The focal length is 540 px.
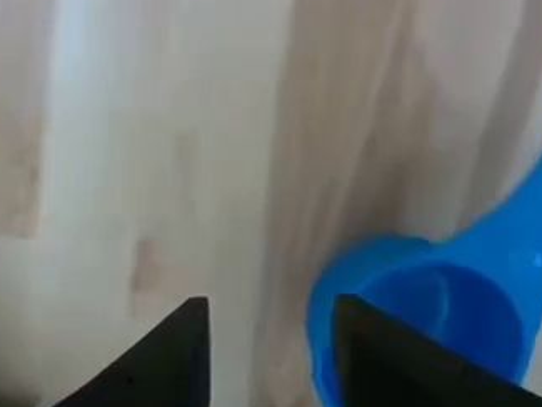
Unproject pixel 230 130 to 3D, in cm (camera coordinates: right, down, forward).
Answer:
(-1.7, -2.9, 22.0)

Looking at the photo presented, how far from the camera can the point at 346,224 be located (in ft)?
0.775

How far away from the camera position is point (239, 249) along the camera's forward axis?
0.232m

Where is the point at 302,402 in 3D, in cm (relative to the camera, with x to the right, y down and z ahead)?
(1.5, 9.4, 25.3)

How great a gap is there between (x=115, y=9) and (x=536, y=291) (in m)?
0.186

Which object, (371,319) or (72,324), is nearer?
(371,319)

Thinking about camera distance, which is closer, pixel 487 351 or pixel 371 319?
pixel 371 319

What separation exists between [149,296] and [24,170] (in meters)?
0.074

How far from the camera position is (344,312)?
0.098 meters

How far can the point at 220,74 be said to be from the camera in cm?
21.4

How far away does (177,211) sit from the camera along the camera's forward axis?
8.83 inches

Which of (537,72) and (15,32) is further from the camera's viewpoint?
(537,72)

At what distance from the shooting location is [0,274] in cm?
22.0

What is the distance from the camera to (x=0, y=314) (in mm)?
224

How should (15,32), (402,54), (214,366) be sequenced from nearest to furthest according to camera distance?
(15,32), (402,54), (214,366)

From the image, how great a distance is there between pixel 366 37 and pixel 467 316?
122mm

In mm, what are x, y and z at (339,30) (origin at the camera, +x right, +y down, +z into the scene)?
(26, -67, 217)

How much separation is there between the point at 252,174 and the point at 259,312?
2.45 inches

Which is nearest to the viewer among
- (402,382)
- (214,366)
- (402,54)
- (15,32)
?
(402,382)

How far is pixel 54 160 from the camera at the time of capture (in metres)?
0.213

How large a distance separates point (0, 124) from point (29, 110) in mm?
13

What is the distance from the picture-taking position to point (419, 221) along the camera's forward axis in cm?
24.0

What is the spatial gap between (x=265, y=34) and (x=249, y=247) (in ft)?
0.286
